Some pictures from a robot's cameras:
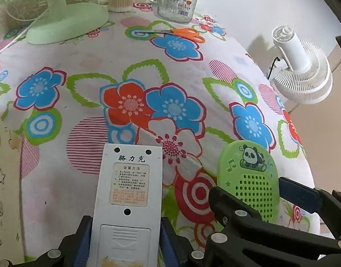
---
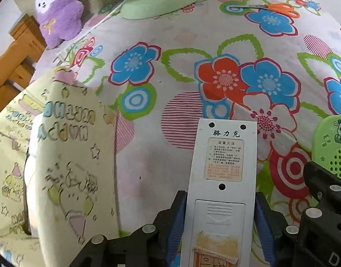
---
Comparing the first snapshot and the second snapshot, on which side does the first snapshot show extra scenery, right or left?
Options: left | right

right

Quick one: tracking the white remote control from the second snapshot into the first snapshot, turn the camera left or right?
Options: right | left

left

